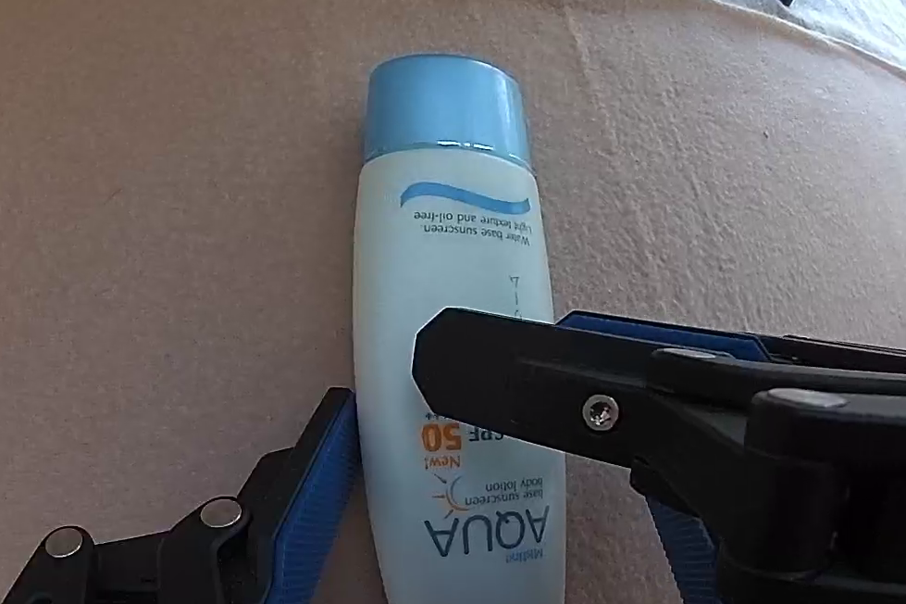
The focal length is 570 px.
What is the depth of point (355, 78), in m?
0.15
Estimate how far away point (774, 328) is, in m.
0.18
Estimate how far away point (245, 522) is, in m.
0.07
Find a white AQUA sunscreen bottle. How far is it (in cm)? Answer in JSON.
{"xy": [462, 503], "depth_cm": 9.5}
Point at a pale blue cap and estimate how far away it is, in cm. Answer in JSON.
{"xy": [462, 102], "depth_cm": 12.3}
